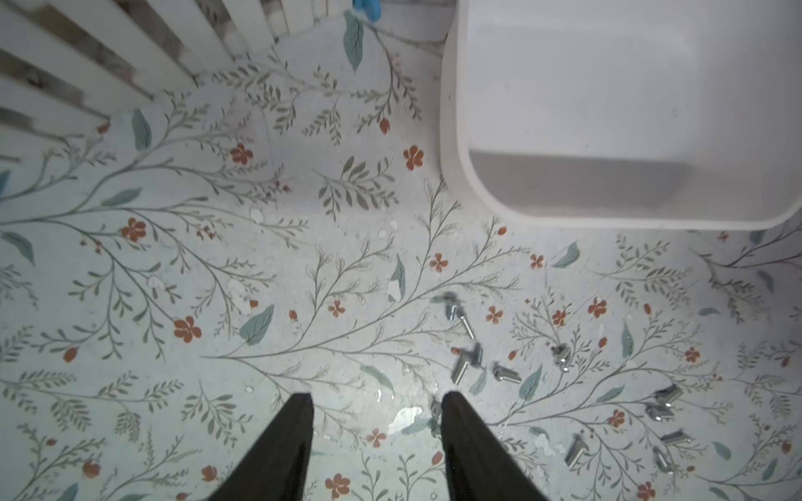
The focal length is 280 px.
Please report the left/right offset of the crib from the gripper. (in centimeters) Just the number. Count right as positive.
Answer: -15.9
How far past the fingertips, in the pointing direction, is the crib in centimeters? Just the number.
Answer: 11.8
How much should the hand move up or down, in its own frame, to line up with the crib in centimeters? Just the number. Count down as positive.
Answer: -10.7
